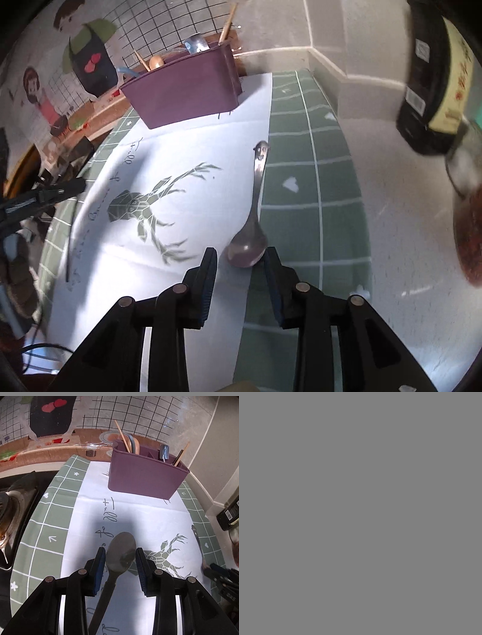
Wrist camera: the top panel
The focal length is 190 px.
Operator: Depth reading at the metal spoon at (256,193)?
Robot: Approx. 161 millimeters
Operator: What is the depth value of the holder at (187,90)?
Robot: Approx. 225 millimeters
Operator: Please identify which of the point at (307,242) and the point at (188,242) is nearest the camera.
Robot: The point at (307,242)
Operator: Give the depth of the point at (381,131) relative to the camera.
Robot: Approx. 169 millimeters
Operator: Determine the distance from the metal spoon at (256,193) to the holder at (187,90).
Robot: Approx. 192 millimeters
Operator: Which is closest to the camera between the point at (282,96) and the point at (271,188)?
Robot: The point at (271,188)
